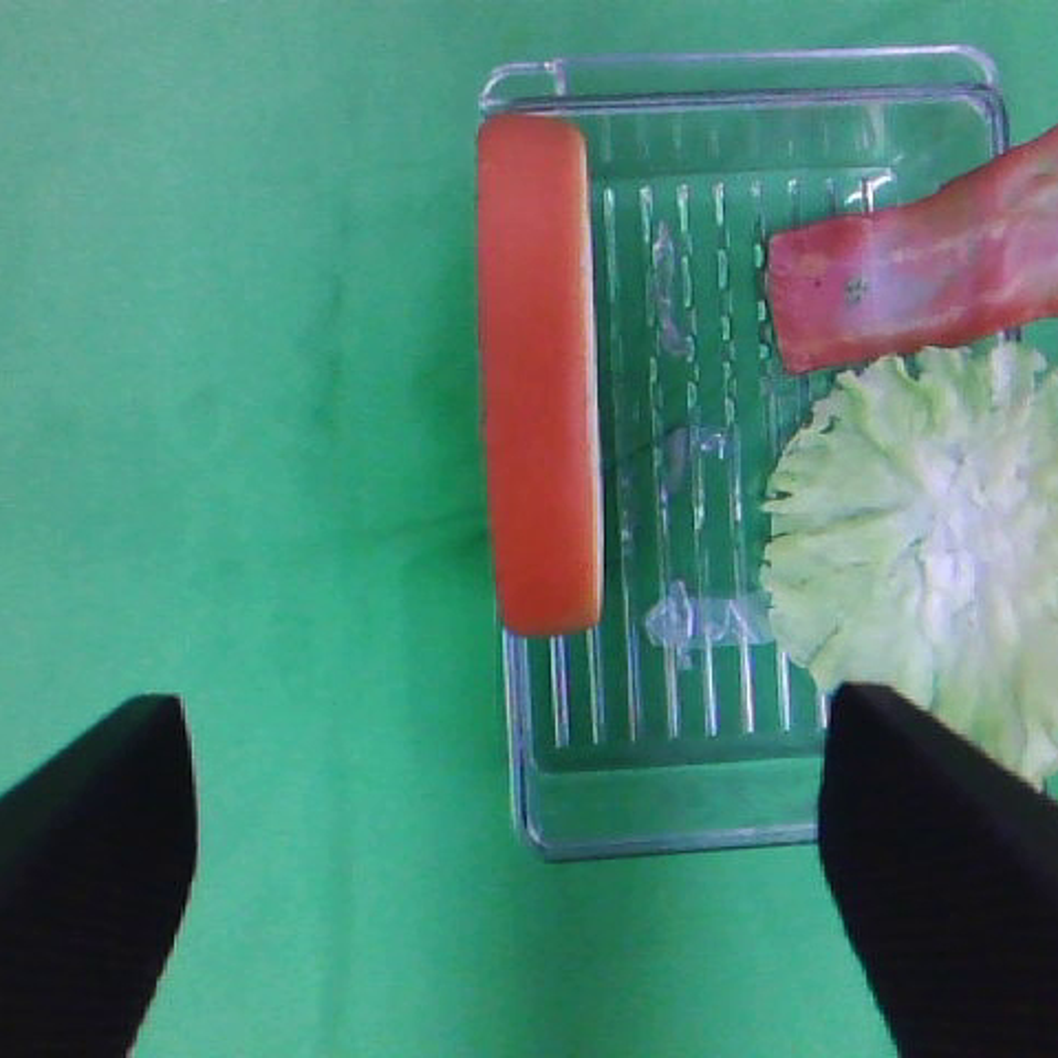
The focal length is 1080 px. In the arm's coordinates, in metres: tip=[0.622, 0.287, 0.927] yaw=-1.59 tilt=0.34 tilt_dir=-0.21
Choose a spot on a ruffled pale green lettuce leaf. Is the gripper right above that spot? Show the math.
Ruffled pale green lettuce leaf: at (951, 554)
Going straight down, the gripper lands at: (443, 570)
Offset right in the picture ≈ 0.139 m
Offset up in the picture ≈ 0.009 m
Picture right, in the arm's axes = (cos(yaw), sin(yaw)) = (cos(-1.59), sin(-1.59)) = (-0.019, -1.000)
Picture up, in the arm's axes = (-sin(yaw), cos(yaw)) = (1.000, -0.019)
Move = offset right × picture right + offset up × picture up = 0.139 × (-0.019, -1.000) + 0.009 × (1.000, -0.019) = (0.006, -0.139) m
New position = tip + move = (0.622, 0.287) + (0.006, -0.139) = (0.628, 0.148) m
Distance to move = √(0.006² + (-0.139)²) = 0.139 m
Lined up (within 0.02 m)? 0.139 ≥ 0.02, so no
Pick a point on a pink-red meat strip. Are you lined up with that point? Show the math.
Pink-red meat strip: at (986, 232)
Going straight down, the gripper lands at: (443, 570)
Offset right in the picture ≈ 0.137 m
Offset up in the picture ≈ 0.094 m
Picture right, in the arm's axes = (cos(yaw), sin(yaw)) = (cos(-1.59), sin(-1.59)) = (-0.019, -1.000)
Picture up, in the arm's axes = (-sin(yaw), cos(yaw)) = (1.000, -0.019)
Move = offset right × picture right + offset up × picture up = 0.137 × (-0.019, -1.000) + 0.094 × (1.000, -0.019) = (0.091, -0.139) m
New position = tip + move = (0.622, 0.287) + (0.091, -0.139) = (0.713, 0.148) m
Distance to move = √(0.091² + (-0.139)²) = 0.166 m
Lined up (within 0.02 m)? 0.166 ≥ 0.02, so no
